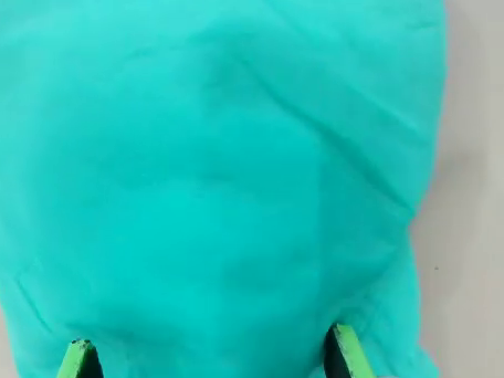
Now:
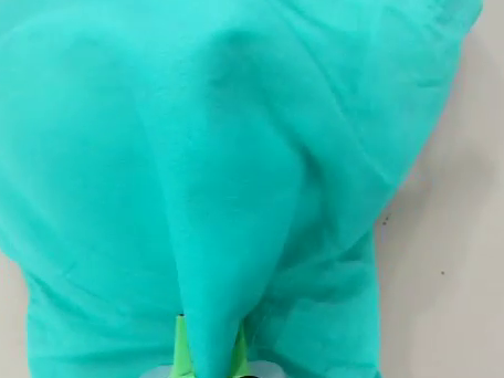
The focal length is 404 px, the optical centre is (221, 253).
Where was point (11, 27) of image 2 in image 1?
[7, 30]
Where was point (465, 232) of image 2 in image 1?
[461, 230]
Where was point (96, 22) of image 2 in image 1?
[91, 25]
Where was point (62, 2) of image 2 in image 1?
[57, 5]
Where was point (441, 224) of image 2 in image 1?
[436, 222]
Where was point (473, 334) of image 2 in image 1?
[470, 331]
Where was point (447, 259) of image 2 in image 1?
[442, 257]
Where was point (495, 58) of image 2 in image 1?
[489, 56]
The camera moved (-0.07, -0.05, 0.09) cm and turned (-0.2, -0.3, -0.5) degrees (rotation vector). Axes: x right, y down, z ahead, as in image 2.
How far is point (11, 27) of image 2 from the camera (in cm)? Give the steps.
Same point in image 1: (7, 30)
Lens distortion: too large to triangulate
Estimated depth ≈ 12.7 cm
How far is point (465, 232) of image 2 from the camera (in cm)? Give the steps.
Same point in image 1: (461, 230)
Lens distortion: too large to triangulate
Estimated depth ≈ 16.4 cm
